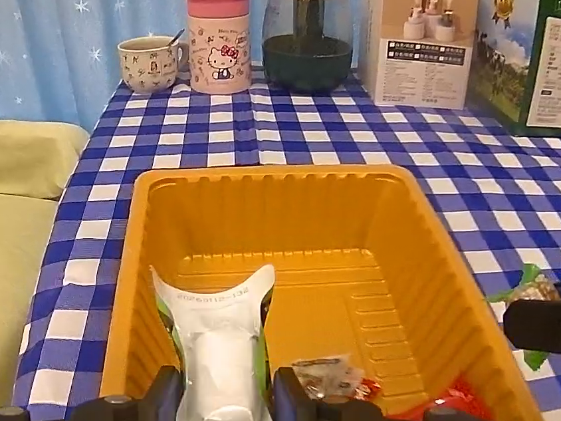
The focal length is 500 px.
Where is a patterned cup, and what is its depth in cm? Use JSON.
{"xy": [150, 63], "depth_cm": 62.5}
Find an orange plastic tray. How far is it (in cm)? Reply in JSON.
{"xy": [456, 269], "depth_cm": 28.3}
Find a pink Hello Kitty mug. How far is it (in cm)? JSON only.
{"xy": [220, 40], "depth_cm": 60.6}
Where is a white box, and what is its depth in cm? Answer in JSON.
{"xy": [423, 36], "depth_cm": 55.3}
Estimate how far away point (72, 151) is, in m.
1.002
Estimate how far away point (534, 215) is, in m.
0.425
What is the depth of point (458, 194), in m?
0.448
